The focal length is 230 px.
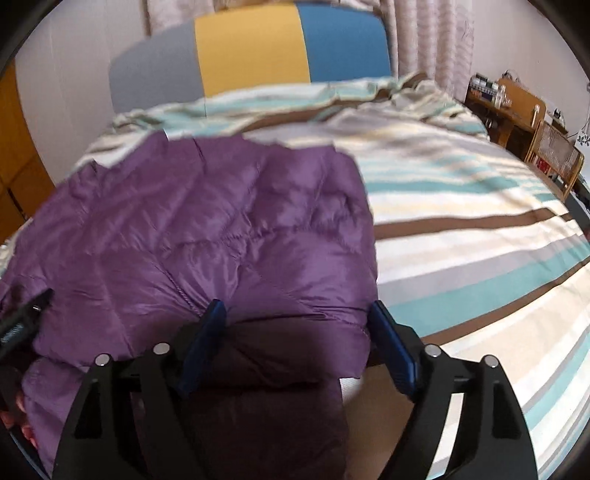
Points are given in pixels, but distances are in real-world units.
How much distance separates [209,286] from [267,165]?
3.77 inches

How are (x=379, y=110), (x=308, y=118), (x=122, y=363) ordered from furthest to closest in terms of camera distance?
(x=379, y=110)
(x=308, y=118)
(x=122, y=363)

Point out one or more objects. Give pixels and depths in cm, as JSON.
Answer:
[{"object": "jacket", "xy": [207, 228], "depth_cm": 13.9}]

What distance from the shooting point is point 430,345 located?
6.8 centimetres

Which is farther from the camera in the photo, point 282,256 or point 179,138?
point 179,138

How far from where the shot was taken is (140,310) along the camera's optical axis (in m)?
0.11

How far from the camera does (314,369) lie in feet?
0.28

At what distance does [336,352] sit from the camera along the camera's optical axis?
0.09 metres

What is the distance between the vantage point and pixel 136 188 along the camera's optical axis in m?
0.18

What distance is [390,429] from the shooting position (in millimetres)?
77

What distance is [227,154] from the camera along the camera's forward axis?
0.663 ft

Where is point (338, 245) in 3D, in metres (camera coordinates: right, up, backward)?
(0.023, 0.001, -0.121)

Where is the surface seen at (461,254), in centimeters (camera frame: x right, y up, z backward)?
(12.7, -0.6, -14.0)

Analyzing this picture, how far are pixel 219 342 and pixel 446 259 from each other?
155mm

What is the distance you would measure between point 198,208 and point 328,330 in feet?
0.38

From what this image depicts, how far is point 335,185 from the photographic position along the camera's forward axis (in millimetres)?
146

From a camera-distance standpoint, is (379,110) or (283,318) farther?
(379,110)

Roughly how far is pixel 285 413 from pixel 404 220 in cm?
15.5
